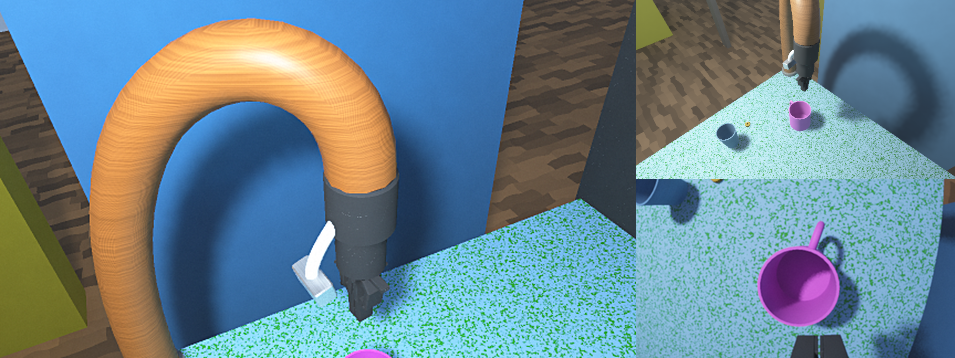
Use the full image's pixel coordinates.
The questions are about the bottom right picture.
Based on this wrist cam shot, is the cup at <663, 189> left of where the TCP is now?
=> yes
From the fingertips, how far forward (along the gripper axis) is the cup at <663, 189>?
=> 5.5in in the pointing direction.
